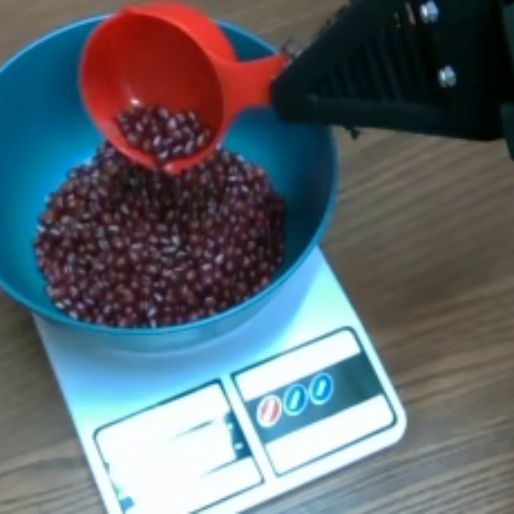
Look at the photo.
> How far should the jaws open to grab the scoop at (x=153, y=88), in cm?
Approximately 6.6 centimeters.
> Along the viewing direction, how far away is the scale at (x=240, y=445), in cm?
Approximately 35.2 centimeters.
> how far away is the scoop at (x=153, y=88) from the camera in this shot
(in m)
Approximately 0.294 meters.
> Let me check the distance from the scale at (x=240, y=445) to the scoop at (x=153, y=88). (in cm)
Approximately 16.8 centimeters.
